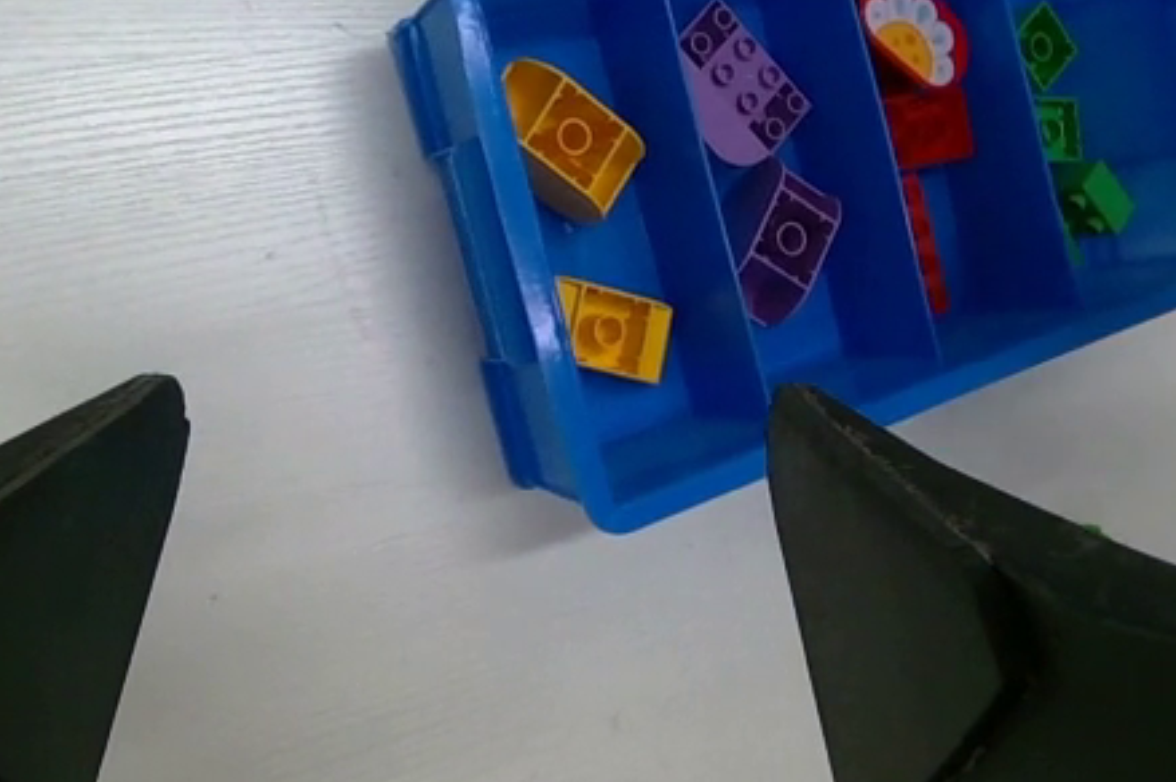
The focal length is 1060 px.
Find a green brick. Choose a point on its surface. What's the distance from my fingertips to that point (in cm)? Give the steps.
Where the fingertips would meet: pixel (469, 404), depth ≈ 14.9 cm
Green brick: pixel (1048, 49), depth ≈ 50.0 cm
Forward = object depth - fingertip depth = 50.0 - 14.9 = 35.1 cm
Right of the fingertips ≈ 26.4 cm
Down from the fingertips ≈ -13.0 cm
Straight-line distance = √(forward² + right² + down²) = √(35.1² + 26.4² + (-13.0)²) = 45.8 cm
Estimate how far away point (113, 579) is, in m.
0.126
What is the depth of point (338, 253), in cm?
40.0
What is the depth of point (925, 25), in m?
0.459
